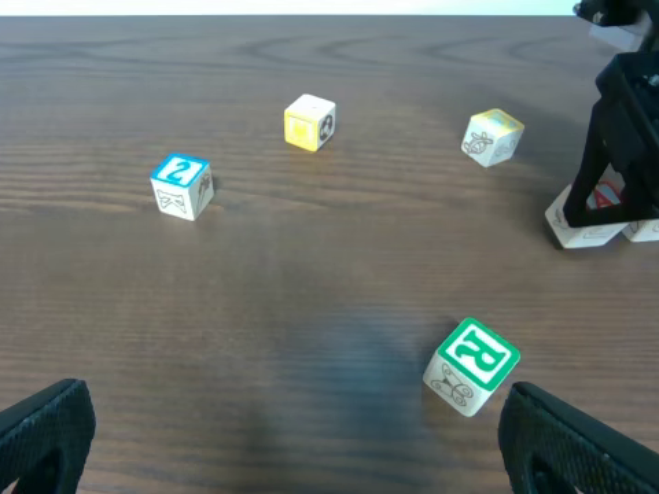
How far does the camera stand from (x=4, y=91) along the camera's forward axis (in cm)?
39.6

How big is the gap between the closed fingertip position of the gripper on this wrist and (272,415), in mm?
132

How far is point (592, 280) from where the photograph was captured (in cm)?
29.0

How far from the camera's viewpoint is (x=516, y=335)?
258 millimetres

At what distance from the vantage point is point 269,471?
19.9cm

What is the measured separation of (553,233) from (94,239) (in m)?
0.309

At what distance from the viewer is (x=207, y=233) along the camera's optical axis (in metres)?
0.292

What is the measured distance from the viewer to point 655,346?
0.261 meters

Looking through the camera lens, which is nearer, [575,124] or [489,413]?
[489,413]

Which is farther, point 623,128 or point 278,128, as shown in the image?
point 278,128

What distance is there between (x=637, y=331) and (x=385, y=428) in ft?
0.530

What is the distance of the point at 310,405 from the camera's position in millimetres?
221

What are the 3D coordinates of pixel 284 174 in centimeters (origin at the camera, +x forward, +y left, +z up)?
(33.8, 3.5, 5.5)

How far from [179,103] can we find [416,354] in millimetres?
304

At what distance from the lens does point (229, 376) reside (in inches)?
8.95

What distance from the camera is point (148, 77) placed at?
1.395ft

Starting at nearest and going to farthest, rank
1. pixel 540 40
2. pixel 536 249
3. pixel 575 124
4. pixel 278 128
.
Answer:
pixel 536 249
pixel 278 128
pixel 575 124
pixel 540 40

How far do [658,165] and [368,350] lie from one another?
0.152 meters

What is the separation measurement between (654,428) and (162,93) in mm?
430

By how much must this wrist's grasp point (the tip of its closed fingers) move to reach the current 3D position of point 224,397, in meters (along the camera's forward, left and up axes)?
(0.125, 0.044, -0.041)

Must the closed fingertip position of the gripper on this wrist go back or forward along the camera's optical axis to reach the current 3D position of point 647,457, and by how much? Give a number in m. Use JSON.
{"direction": "back", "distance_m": 0.028}

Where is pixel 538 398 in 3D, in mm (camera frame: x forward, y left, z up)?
(87, -39, -29)

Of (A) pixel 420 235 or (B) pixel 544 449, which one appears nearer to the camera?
(B) pixel 544 449

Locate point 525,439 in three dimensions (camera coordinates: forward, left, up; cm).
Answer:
(8.9, -3.8, -3.7)

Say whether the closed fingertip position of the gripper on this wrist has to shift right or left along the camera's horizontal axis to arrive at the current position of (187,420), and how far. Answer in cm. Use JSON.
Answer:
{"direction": "left", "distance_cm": 6.0}

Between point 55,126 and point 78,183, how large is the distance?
0.086 m

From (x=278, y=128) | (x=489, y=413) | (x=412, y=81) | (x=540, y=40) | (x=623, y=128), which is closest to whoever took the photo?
(x=623, y=128)
